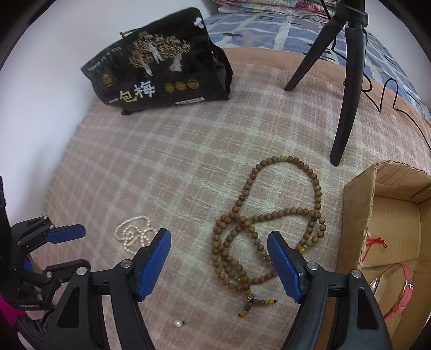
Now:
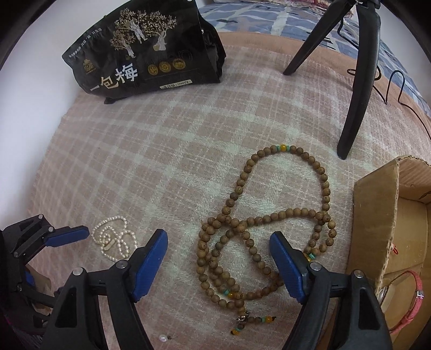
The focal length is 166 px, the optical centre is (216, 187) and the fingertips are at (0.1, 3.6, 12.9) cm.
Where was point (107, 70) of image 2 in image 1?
[126, 85]
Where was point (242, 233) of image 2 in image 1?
[248, 227]
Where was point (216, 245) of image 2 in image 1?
[227, 238]
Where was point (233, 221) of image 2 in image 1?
[241, 218]
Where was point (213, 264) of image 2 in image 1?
[224, 253]
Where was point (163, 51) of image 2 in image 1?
[179, 72]
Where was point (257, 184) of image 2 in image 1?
[261, 188]
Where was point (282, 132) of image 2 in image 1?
[281, 144]
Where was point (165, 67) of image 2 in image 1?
[180, 86]
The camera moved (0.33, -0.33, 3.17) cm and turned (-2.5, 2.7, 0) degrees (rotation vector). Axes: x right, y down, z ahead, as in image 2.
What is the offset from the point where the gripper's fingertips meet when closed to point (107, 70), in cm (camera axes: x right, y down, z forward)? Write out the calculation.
Same point in image 1: (126, 85)
Lens distortion: too large to triangulate
Depth ≈ 15.4 cm
Right of the camera ≈ -15.8 cm
Down from the camera ≈ -16.9 cm
From the fingertips = (right, down, depth) − fingertips = (-15.8, -16.9, 15.4) − (0.1, 3.6, 12.9) = (-15.9, -20.5, 2.5) cm
Is that point where the fingertips would close? no
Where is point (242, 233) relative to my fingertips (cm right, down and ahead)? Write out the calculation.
Same point in image 1: (248, 227)
Lens distortion: small
Without the rotation = (248, 227) rotated by (2.5, -2.7, 0) degrees = (240, 219)
Parallax in y = 219 − 233 = -14 px
Pixels from centre = 219 − 187 = 32 px
Depth = (focal length × move down − pixels from centre × move ahead) / parallax = (166 × (-0.33) − 32 × 3.17) / (-14) = (-54.78 − 101.44) / (-14) = -156.22 / (-14) = 11.2 cm
Right of the camera = (x − centre x) × depth / focal length = (242 − 216) × 11.2 / 166 = 1.8 cm
Down from the camera = (y − centre y) × depth / focal length = (233 − 187) × 11.2 / 166 = 3.1 cm
From the fingertips = (right, down, depth) − fingertips = (1.8, 3.1, 11.2) − (0.1, 3.6, 12.9) = (1.7, -0.5, -1.7) cm
Is that point where the fingertips would close? yes
